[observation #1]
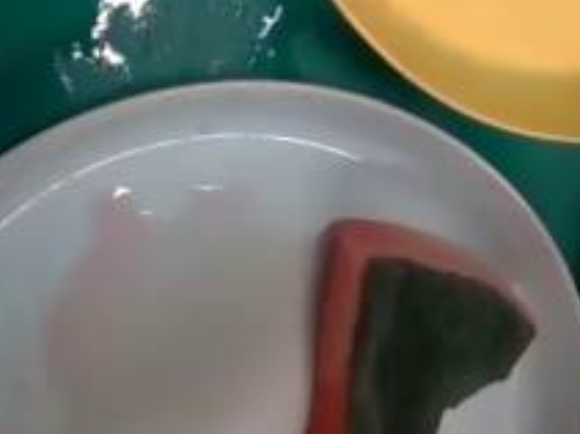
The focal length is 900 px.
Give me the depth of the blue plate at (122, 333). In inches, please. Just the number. 8.3
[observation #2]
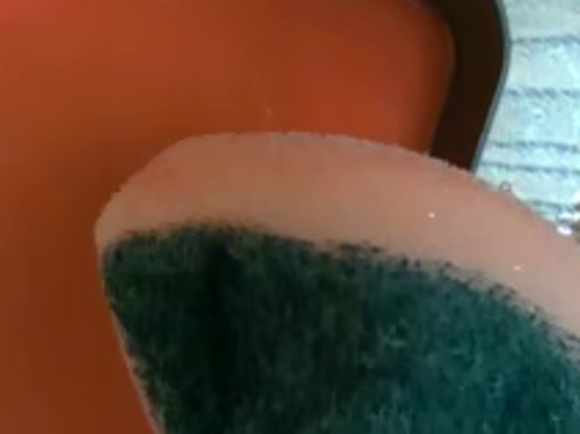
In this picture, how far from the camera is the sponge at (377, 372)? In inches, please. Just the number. 2.9
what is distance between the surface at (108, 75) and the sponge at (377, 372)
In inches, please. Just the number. 6.8
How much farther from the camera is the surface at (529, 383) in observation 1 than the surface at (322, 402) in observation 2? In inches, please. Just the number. 6.4
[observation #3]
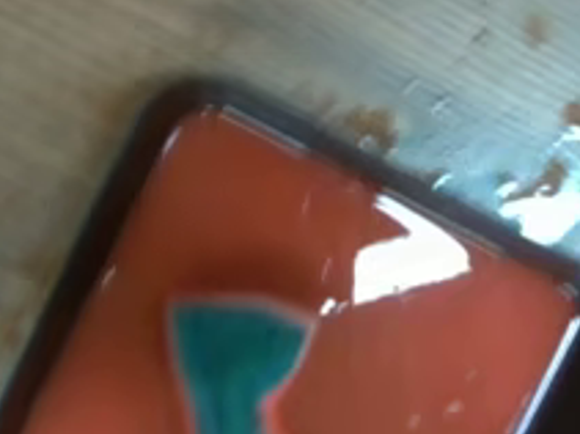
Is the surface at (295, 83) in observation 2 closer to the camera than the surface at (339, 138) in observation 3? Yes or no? Yes
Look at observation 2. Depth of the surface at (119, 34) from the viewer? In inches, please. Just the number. 9.1
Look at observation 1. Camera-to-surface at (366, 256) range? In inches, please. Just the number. 8.2
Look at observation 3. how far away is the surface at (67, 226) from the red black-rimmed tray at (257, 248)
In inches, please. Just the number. 2.8
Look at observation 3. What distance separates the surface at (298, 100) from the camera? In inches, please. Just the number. 13.1
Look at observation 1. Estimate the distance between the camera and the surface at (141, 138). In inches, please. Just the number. 7.7
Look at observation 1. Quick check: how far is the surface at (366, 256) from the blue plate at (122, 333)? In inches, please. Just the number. 2.4
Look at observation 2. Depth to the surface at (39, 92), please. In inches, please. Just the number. 9.2
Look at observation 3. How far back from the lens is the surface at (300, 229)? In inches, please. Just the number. 13.0
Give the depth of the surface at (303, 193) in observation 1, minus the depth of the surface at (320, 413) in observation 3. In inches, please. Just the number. -4.7
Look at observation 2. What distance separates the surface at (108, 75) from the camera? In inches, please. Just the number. 9.1
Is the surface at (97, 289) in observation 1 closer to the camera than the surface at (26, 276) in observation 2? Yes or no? Yes
